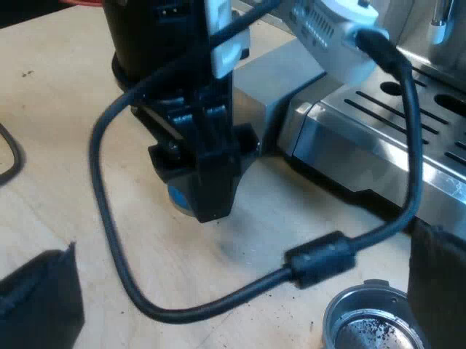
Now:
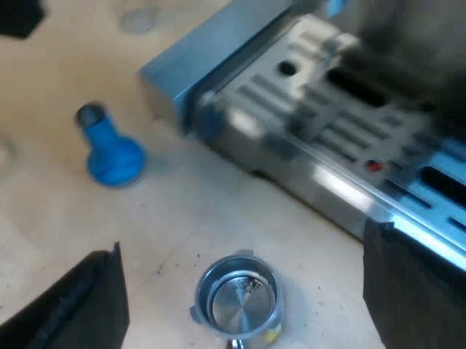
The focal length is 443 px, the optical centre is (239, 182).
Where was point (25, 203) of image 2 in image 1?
[65, 215]
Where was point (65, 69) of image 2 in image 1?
[114, 83]
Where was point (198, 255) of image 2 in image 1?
[292, 292]
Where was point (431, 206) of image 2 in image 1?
out of view
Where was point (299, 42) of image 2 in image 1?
hidden
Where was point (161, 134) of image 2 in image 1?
hidden
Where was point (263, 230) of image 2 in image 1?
[370, 267]
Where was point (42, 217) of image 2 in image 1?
[87, 234]
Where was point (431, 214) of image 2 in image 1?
out of view
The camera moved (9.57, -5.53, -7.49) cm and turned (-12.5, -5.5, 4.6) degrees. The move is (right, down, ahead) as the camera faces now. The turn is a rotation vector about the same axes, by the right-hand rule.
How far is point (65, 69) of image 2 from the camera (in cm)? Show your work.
Match in image 1: (114, 83)
Lens distortion: small
With the camera's turn undone = (114, 83) rotated by (12.5, 5.5, -4.6) degrees = (140, -12)
Parallax in y = -12 − 69 = -81 px
Pixels from centre = -12 − 182 = -194 px
Depth = (focal length × move down − pixels from centre × move ahead) / parallax = (443 × (-5.53) − (-194) × (-7.49)) / (-81) = (-2449.79 − 1453.06) / (-81) = -3902.85 / (-81) = 48.2 cm
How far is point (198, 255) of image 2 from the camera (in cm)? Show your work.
Match in image 1: (292, 292)
Lens distortion: small
With the camera's turn undone = (292, 292) rotated by (12.5, 5.5, -4.6) degrees = (338, 188)
Parallax in x = 338 − 198 = 140 px
Pixels from centre = 338 − 239 = 99 px
Depth = (focal length × move right − pixels from centre × move ahead) / parallax = (443 × 9.57 − 99 × (-7.49)) / 140 = (4239.51 − (-741.51)) / 140 = 4981.02 / 140 = 35.6 cm
